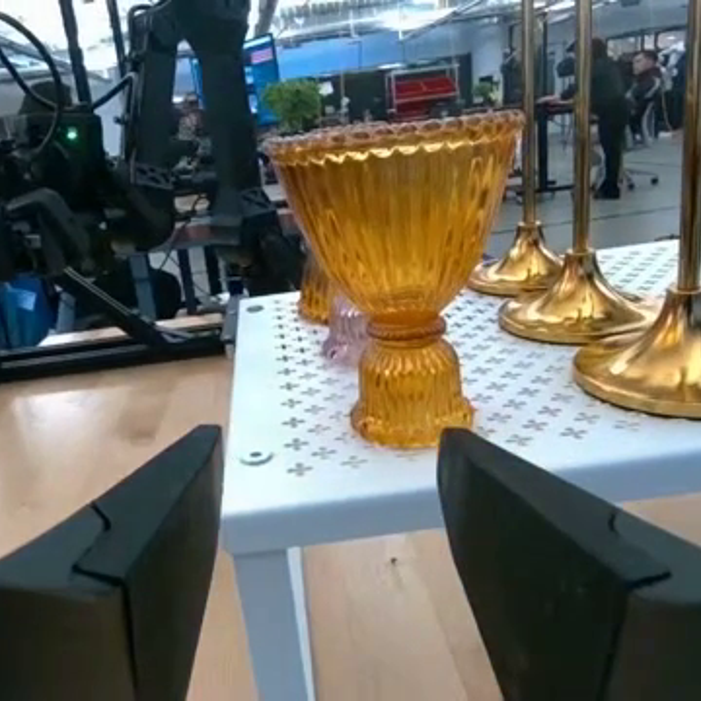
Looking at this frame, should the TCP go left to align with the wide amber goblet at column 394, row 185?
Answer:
no
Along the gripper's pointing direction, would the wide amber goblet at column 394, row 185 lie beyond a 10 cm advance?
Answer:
no
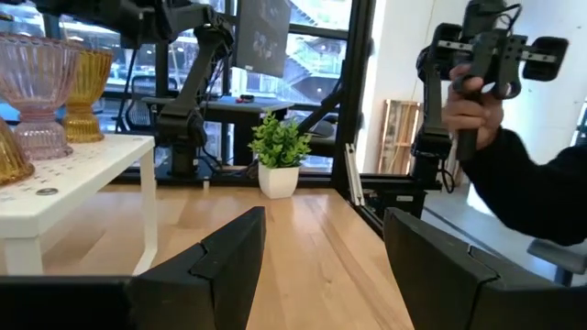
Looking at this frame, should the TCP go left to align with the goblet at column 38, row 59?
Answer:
yes
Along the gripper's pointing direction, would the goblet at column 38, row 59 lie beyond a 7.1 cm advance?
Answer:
yes
